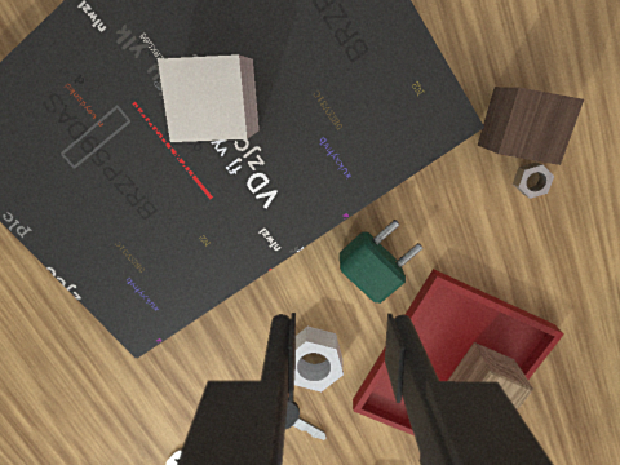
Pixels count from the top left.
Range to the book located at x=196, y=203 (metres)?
0.229m
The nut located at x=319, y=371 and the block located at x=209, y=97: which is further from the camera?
the nut
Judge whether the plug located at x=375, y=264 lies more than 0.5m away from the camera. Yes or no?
no
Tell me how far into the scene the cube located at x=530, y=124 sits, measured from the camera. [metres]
0.193m
